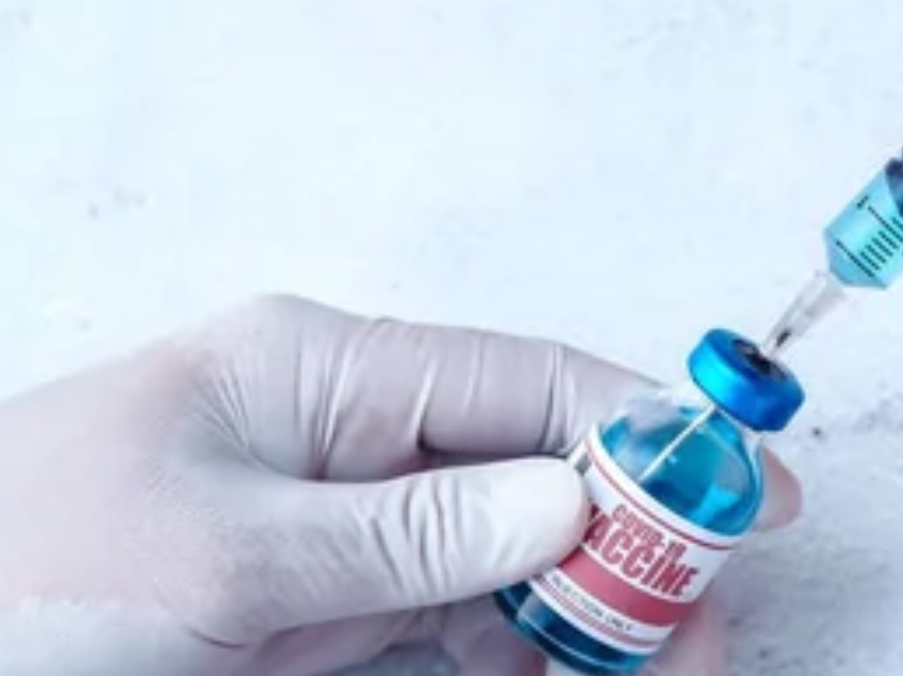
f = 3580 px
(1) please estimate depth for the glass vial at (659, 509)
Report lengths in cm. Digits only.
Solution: 55.4
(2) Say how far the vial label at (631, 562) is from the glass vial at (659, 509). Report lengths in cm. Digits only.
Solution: 0.9
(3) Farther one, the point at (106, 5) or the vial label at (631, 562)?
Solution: point at (106, 5)
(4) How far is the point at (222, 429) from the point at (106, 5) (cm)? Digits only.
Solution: 10.8
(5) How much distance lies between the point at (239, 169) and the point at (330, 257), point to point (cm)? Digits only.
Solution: 2.4
